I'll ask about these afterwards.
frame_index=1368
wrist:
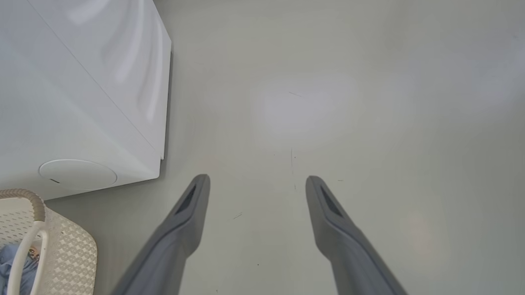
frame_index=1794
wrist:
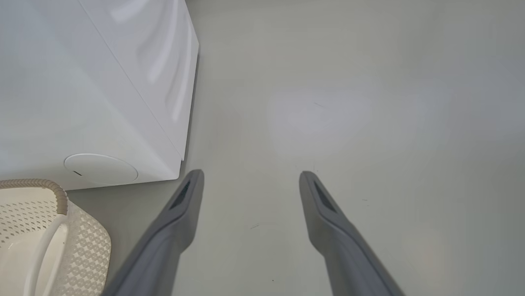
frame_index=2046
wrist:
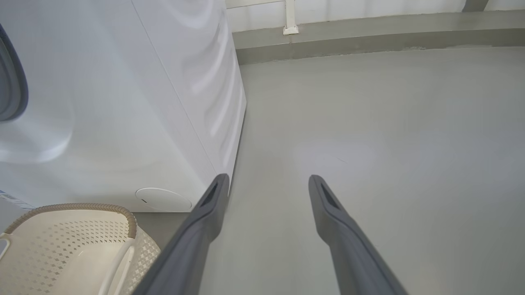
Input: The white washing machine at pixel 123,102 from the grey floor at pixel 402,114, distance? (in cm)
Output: 65.2
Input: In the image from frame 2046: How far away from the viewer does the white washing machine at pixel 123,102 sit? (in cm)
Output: 21.5
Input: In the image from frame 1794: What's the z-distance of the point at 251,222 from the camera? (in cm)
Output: 37.5
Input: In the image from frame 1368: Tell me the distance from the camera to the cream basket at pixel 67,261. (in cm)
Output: 29.4
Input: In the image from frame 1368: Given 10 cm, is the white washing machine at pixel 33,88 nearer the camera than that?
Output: No
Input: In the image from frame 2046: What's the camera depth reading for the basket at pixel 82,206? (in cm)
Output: 33.7
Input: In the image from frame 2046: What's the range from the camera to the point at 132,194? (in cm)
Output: 38.3
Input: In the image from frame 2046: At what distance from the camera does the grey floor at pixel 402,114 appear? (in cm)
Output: 56.4
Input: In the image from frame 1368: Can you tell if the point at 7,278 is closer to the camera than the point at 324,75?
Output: Yes
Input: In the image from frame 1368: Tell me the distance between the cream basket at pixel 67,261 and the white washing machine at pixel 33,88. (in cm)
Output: 22.1
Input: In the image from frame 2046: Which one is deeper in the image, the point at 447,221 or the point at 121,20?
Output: point at 447,221
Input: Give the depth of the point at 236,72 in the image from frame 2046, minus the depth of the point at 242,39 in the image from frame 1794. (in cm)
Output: -8.5
